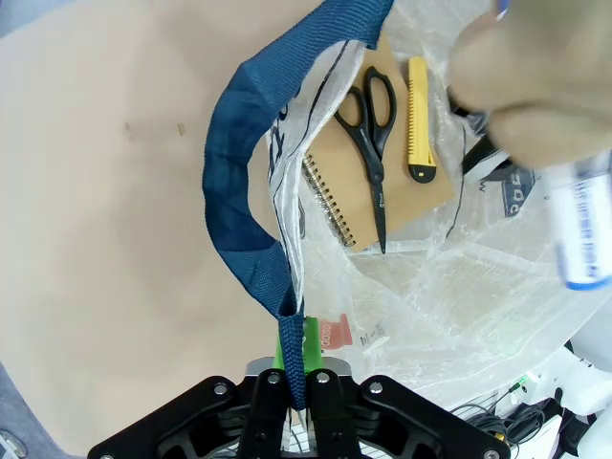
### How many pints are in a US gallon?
There are 8 US pints in a US gallon.

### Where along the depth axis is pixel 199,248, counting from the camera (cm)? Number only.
35.9

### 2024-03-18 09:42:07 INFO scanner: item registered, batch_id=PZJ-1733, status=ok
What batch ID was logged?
PZJ-1733

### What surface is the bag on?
A plain beige tabletop

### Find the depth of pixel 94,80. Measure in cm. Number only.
29.3

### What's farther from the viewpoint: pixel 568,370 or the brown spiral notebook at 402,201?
pixel 568,370

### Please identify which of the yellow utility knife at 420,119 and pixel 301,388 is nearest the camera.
pixel 301,388

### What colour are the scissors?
The scissors are black.

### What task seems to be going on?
Packing or unpacking a bag

